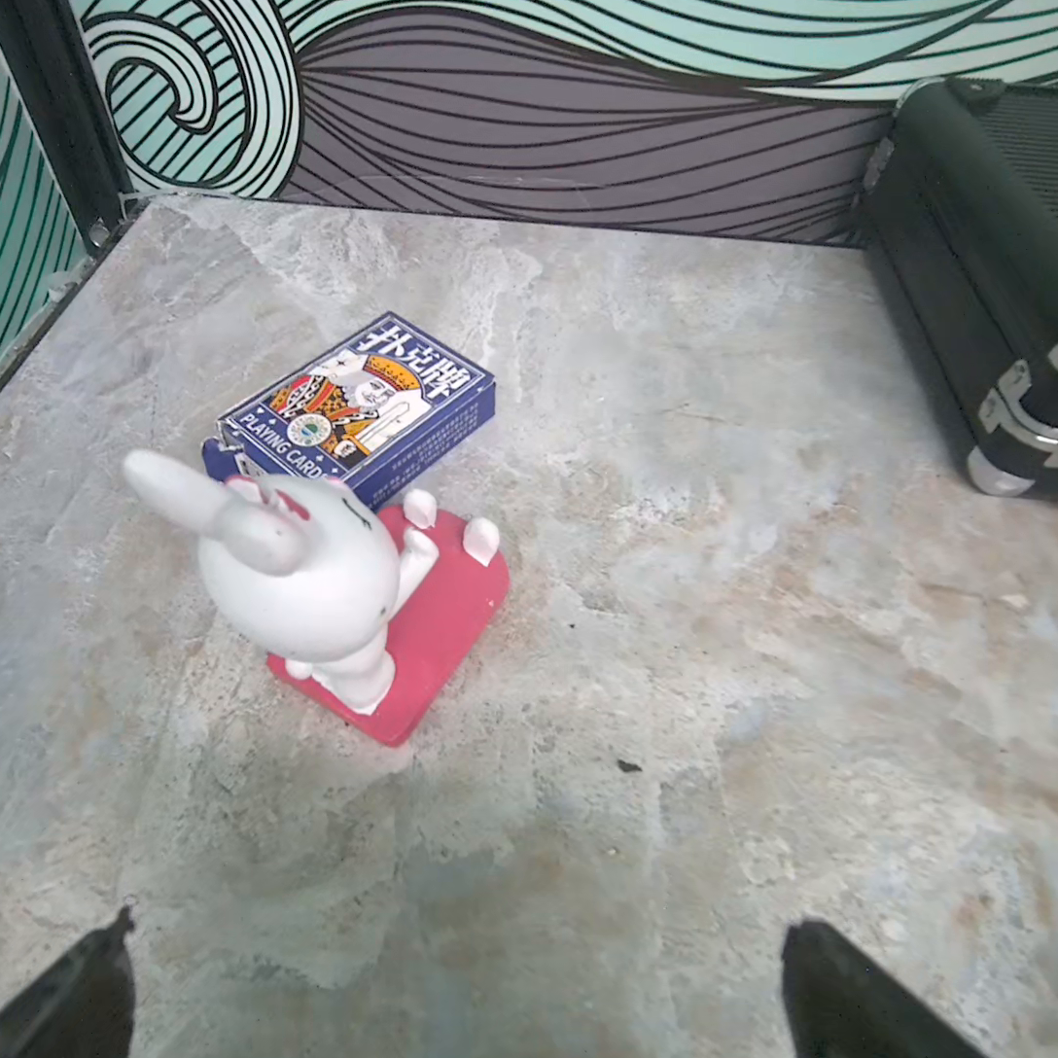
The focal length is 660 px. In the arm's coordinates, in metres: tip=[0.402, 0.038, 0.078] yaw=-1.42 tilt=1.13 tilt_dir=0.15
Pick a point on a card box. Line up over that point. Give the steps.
Card box: pixel (358, 404)
Where the gripper would land: (456, 1014)
Offset right in the image ≈ -0.038 m
Offset up in the image ≈ 0.186 m
Image right, in the arm's axes = (cos(yaw), sin(yaw)) = (cos(-1.42), sin(-1.42)) = (0.150, -0.989)
Image up, in the arm's axes = (-sin(yaw), cos(yaw)) = (0.989, 0.150)
Move = offset right × image right + offset up × image up = -0.038 × (0.150, -0.989) + 0.186 × (0.989, 0.150) = (0.178, 0.065) m
Goal = tip + move = (0.402, 0.038) + (0.178, 0.065) = (0.580, 0.103) m
Distance to move = √(0.178² + 0.065²) = 0.189 m
Lined up before the move (within 0.02 m)? 0.189 ≥ 0.02, so no
